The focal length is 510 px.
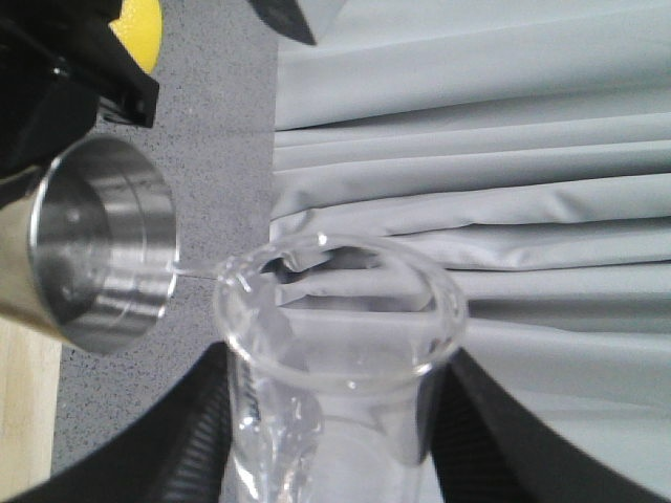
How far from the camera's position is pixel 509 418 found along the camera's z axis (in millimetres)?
82

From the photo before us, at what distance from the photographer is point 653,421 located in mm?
559

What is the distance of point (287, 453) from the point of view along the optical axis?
8.7 cm

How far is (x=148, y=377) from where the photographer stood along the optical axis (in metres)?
0.42

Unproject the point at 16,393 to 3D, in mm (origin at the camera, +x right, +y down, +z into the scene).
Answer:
(-175, 83, 280)

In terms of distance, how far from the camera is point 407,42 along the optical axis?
63.9cm

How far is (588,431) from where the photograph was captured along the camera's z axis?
572 millimetres

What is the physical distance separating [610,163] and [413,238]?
22.1 cm

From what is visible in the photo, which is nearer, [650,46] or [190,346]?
[190,346]

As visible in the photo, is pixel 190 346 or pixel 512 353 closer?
pixel 190 346

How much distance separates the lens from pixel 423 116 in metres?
0.65

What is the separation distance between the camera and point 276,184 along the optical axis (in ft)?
2.16

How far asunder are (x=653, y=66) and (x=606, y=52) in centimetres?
5.3

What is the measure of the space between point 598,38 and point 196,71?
0.44 meters

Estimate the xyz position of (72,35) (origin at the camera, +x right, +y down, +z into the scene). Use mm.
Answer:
(-75, -58, 146)

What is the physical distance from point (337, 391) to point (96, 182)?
0.07 metres

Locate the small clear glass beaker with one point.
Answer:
(336, 347)

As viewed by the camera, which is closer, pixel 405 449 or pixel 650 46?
pixel 405 449
